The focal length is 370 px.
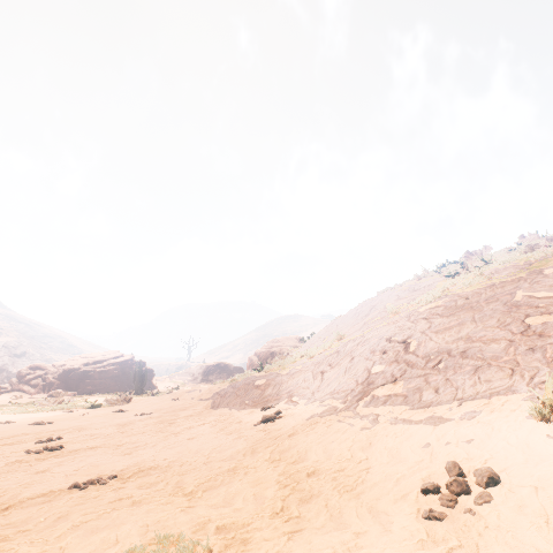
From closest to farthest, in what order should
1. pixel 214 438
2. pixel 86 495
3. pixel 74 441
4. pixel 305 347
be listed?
pixel 86 495, pixel 214 438, pixel 74 441, pixel 305 347

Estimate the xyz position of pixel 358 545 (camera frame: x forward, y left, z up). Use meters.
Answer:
(2.58, -0.62, -2.03)

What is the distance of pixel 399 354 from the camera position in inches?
294

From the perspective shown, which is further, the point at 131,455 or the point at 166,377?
the point at 166,377

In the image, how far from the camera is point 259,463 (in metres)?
5.04

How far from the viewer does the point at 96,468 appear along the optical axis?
19.1ft

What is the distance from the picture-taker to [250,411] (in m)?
10.3

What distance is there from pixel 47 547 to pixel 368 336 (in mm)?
7987

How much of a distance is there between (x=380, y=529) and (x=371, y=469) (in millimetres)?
1271

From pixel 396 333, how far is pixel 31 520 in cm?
729

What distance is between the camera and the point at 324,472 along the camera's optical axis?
4.23 m

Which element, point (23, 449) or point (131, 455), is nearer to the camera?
point (131, 455)

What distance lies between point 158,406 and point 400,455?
12617 mm

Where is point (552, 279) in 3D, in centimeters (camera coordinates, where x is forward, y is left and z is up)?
(708, -558, -10)

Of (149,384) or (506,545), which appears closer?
(506,545)

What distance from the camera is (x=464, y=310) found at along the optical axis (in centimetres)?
771

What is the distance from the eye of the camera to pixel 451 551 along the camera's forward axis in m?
2.29

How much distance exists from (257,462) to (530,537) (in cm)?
368

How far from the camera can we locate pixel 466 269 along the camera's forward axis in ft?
43.7

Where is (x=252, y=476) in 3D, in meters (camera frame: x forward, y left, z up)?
(4.56, 0.29, -2.58)

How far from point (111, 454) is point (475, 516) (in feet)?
21.2

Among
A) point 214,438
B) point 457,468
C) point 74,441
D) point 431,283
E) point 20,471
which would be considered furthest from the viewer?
point 431,283

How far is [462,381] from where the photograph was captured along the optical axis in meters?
5.50
